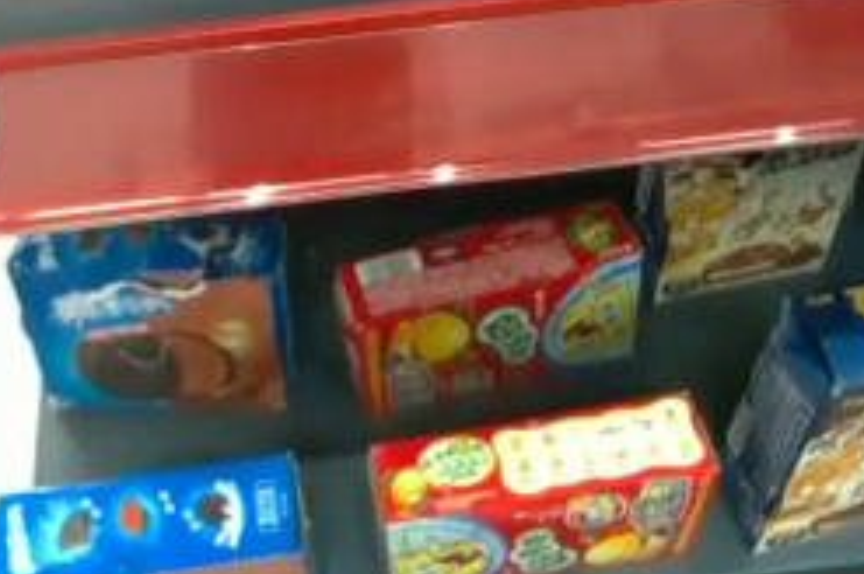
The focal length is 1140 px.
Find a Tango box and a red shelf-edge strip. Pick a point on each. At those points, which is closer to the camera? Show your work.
Tango box: pixel (547, 495), depth ≈ 49.2 cm
Red shelf-edge strip: pixel (425, 92), depth ≈ 23.7 cm
Depths: 23.7 < 49.2
Closer: red shelf-edge strip
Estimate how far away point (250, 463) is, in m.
0.500
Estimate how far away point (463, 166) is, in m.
0.246
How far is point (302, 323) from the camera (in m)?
0.624
